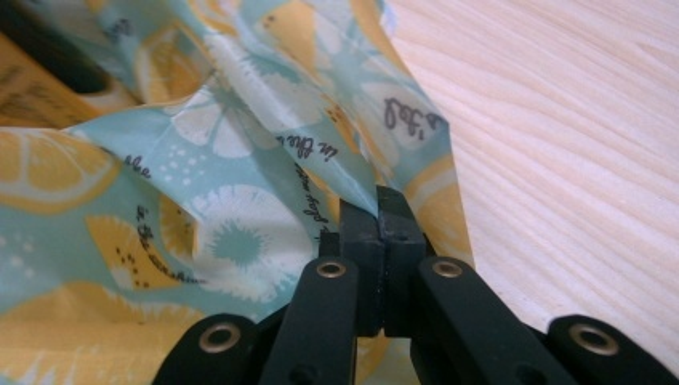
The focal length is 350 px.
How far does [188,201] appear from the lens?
0.429 feet

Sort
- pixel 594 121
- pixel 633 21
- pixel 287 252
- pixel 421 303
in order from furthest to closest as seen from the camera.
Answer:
pixel 633 21
pixel 594 121
pixel 287 252
pixel 421 303

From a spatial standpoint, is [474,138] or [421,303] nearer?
[421,303]

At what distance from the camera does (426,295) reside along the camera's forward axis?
0.222 feet

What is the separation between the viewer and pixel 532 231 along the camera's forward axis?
14.0 cm

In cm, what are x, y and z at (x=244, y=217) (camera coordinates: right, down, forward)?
(-3.2, 0.8, 11.7)

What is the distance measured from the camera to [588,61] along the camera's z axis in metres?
0.172

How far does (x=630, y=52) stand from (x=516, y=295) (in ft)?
0.467

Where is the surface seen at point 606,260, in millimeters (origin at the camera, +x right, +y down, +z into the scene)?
(105, 27, 136)

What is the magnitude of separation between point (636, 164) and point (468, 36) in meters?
0.098

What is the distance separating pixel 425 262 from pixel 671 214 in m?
0.135

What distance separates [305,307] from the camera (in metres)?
0.060

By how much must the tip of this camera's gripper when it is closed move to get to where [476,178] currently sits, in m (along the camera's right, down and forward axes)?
(0.050, -0.012, 0.037)

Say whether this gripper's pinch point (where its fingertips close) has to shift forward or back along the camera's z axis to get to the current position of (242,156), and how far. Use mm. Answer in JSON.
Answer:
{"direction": "forward", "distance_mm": 28}

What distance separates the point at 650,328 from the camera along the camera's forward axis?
12.6cm

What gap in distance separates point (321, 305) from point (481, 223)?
0.334 ft

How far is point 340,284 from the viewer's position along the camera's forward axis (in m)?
0.067

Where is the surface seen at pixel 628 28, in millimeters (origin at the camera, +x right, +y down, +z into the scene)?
(151, -85, 180)

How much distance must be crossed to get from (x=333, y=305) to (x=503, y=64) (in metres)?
0.162

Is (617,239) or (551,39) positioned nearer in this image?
(617,239)

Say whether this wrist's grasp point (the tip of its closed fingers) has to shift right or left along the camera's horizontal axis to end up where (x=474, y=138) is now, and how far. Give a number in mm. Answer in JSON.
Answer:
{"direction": "right", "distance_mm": 53}

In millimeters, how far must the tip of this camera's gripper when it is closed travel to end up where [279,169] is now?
37

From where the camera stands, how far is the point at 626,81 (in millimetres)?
168

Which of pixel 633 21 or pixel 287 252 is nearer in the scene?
pixel 287 252

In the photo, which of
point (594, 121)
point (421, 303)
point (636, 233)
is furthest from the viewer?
point (594, 121)

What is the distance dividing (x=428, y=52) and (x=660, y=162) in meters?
0.114

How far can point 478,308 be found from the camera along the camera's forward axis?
0.060 metres
